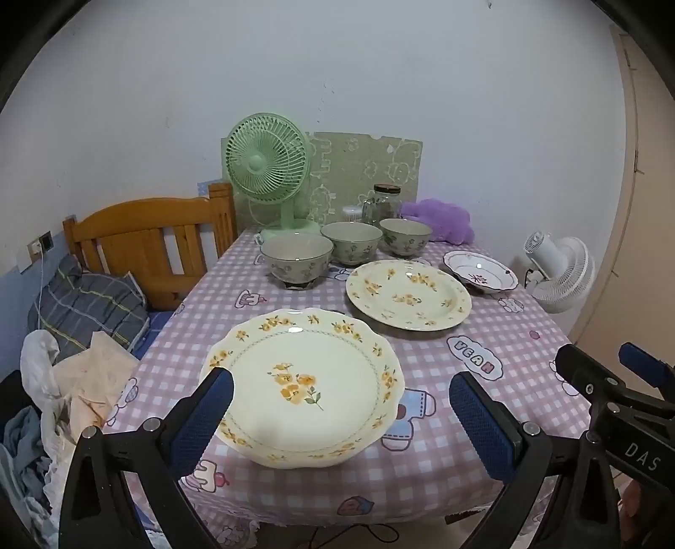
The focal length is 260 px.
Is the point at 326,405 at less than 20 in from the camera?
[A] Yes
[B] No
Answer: [A]
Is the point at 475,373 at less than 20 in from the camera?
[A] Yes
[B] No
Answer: [A]
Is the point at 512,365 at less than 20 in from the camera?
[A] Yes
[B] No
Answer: [A]
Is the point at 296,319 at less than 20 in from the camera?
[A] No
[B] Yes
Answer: [B]
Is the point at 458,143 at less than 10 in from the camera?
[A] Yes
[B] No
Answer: [B]
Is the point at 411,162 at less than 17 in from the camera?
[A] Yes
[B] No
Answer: [B]
